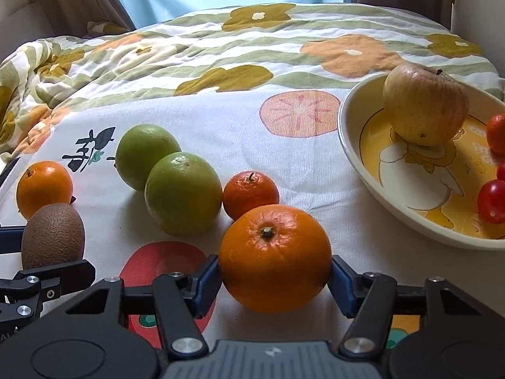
<question>Horizontally in the photo, is the path from the large orange located at (275, 253) to the kiwi to the right or to the left?</question>
<answer>left</answer>
<question>When the bowl located at (430, 186) is moved to the kiwi, does it go right or left in the photo?</question>
<answer>left</answer>
<question>If someone dragged the large orange located at (275, 253) to the bowl located at (430, 186), would that drag bring the object closer to the camera or farther from it?</question>
<answer>farther</answer>
<question>What vertical direction in the picture is the large orange located at (275, 253) from the bowl located at (430, 186), up or down?</question>
<answer>down</answer>
